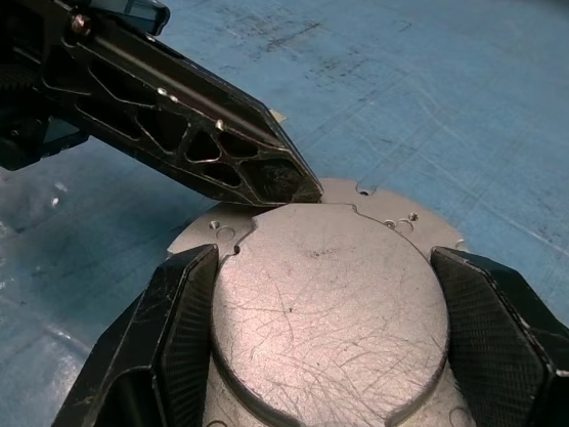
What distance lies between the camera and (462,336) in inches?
3.34

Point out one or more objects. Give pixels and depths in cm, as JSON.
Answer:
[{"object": "lid", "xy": [332, 319], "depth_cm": 8.8}]

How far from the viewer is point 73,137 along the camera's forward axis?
117 mm

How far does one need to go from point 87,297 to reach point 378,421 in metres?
0.109

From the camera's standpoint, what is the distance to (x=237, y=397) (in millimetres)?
81

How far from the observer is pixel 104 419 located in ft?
0.182

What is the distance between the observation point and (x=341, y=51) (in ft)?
0.870

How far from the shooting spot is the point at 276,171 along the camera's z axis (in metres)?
0.109

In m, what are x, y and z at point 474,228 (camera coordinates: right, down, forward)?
(0.079, 0.007, 0.170)

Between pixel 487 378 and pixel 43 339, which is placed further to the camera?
pixel 43 339

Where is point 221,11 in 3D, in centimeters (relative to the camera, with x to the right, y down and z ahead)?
(-4.6, -14.9, 29.9)

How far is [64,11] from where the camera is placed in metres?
0.092

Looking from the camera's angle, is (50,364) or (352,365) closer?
(352,365)

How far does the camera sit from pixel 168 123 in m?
0.101

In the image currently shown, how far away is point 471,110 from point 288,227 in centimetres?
17.2

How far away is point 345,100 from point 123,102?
0.154m

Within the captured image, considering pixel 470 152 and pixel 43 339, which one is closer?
pixel 43 339

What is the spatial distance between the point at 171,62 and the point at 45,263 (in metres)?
0.097
